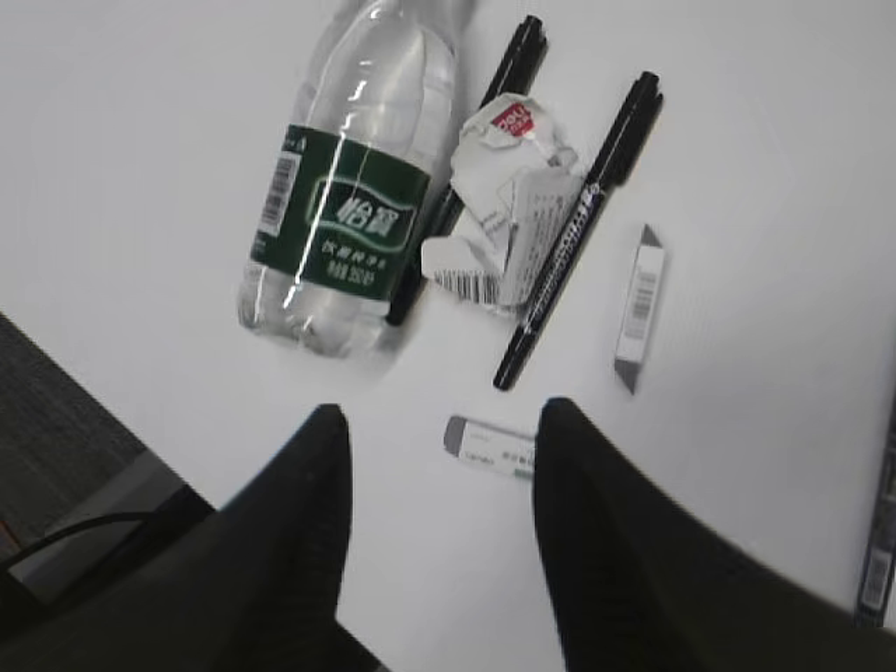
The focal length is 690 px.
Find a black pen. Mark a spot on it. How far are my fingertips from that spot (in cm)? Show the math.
Where the fingertips would meet: pixel (443, 453), depth ~ 12.1 cm
Black pen: pixel (623, 143), depth ~ 27.3 cm
Forward = object depth - fingertip depth = 27.3 - 12.1 = 15.2 cm
Right of the fingertips ~ 7.0 cm
Down from the fingertips ~ -9.1 cm
Total distance = sqrt(forward**2 + right**2 + down**2) = sqrt(15.2**2 + 7.0**2 + (-9.1)**2) = 19.0 cm
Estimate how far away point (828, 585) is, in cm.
26.9
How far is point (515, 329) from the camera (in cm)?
28.5
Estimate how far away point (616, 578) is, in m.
0.07
